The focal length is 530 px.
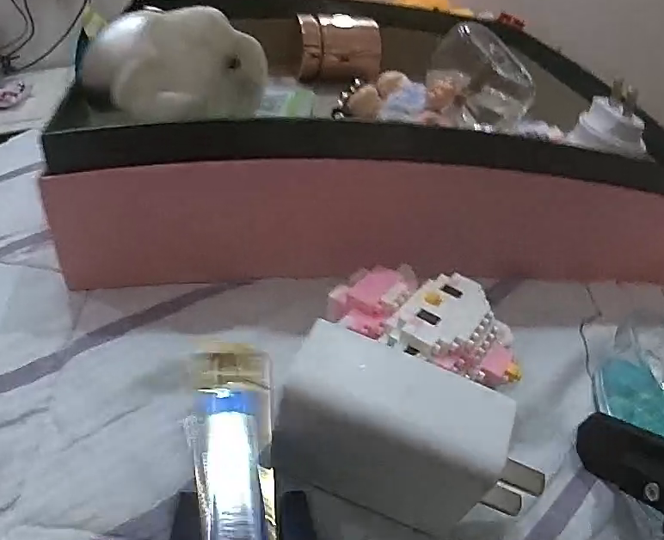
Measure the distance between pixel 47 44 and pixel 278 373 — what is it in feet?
4.292

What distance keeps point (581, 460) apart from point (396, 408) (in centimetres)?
7.3

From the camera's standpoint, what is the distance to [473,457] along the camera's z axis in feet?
0.307

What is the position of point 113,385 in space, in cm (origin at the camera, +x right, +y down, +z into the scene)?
(-5.8, 3.0, 13.1)

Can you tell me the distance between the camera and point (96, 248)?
15.3 cm

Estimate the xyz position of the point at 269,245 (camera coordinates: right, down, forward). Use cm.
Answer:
(-1.9, -0.8, 16.6)

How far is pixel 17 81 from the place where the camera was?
3.471 feet

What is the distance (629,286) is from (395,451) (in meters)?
0.160

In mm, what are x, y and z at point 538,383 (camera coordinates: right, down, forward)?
(65, 32, 153)

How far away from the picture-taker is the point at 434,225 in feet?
0.568

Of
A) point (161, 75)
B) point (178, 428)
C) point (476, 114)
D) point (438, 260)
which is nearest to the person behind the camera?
point (178, 428)

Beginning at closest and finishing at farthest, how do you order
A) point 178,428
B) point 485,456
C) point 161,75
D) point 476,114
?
point 485,456
point 178,428
point 161,75
point 476,114

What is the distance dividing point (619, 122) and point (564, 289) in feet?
0.301

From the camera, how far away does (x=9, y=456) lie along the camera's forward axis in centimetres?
10.7

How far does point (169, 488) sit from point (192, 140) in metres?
0.093

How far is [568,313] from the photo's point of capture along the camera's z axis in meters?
0.182

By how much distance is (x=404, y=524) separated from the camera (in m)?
0.111

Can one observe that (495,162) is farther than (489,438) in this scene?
Yes

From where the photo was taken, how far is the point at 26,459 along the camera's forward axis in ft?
0.354

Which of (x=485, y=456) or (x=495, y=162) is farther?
(x=495, y=162)

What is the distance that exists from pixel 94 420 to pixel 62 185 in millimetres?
68

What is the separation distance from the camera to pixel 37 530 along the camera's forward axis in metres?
0.094
